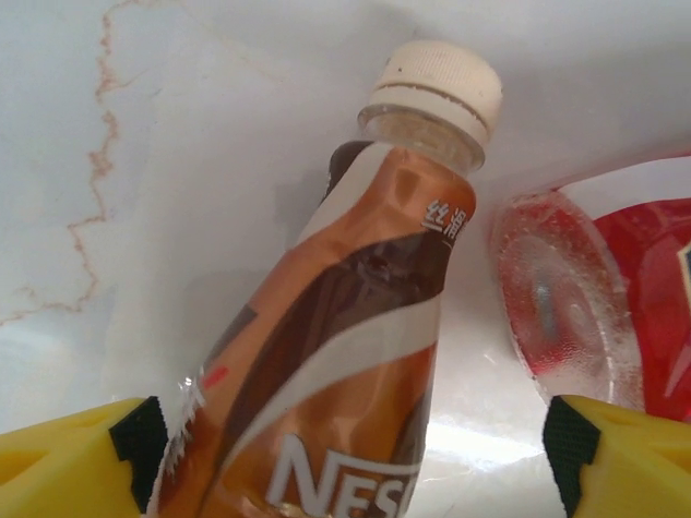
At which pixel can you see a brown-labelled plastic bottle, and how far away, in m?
(355,314), 0.080 m

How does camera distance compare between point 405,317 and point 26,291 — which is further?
point 26,291

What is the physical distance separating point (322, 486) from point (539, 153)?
0.354 ft

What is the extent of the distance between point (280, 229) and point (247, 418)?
62mm

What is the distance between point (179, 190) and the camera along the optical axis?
0.125 m

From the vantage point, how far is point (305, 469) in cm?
7.5

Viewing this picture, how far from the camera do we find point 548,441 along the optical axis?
92 mm

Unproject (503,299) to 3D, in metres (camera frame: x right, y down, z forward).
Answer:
(0.048, 0.012, 0.129)

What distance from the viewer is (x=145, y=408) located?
8.7 cm

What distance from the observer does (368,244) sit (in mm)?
83

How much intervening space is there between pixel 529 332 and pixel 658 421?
41mm

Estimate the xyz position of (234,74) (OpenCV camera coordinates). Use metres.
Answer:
(-0.032, -0.052, 0.121)

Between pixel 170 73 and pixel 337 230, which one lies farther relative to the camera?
pixel 170 73

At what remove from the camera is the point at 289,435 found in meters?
0.076

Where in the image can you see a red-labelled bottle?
(605,314)

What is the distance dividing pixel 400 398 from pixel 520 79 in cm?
9.9

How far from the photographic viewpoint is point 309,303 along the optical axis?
0.082 m

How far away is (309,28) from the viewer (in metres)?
0.120
